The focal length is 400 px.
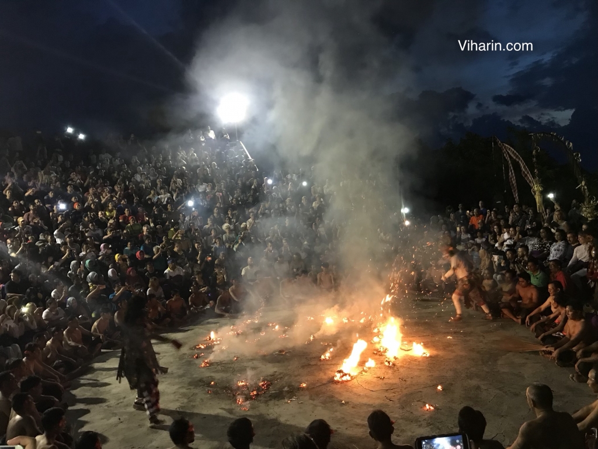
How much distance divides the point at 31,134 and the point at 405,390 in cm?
1863

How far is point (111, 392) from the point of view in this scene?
19.5 feet

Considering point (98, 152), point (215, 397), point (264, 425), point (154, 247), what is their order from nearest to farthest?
point (264, 425) → point (215, 397) → point (154, 247) → point (98, 152)

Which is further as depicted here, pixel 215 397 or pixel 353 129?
pixel 353 129

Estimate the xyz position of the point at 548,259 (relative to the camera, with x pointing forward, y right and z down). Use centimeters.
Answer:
(866, 536, 76)

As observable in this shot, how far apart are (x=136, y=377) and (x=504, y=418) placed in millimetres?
4288

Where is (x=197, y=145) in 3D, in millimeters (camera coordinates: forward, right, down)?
(18297, -4630, -3568)

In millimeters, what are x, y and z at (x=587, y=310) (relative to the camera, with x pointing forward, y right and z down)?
(7121, 5096, 1523)

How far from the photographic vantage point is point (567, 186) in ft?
63.0

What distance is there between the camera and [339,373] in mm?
5695

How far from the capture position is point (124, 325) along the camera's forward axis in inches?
201

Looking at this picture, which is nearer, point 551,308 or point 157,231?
point 551,308

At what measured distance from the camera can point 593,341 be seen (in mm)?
5336

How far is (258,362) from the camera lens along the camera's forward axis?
21.5 feet

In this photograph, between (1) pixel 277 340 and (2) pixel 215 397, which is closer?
(2) pixel 215 397

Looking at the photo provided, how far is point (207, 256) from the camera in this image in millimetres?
11750

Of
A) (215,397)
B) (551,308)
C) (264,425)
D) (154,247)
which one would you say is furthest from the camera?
(154,247)

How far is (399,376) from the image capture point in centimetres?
551

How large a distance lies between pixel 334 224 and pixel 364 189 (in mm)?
1583

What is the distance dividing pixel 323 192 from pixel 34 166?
11.2m

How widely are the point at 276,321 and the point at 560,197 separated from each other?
53.6 feet

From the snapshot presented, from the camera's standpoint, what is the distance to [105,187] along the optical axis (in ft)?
47.6

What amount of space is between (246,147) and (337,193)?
5660 mm
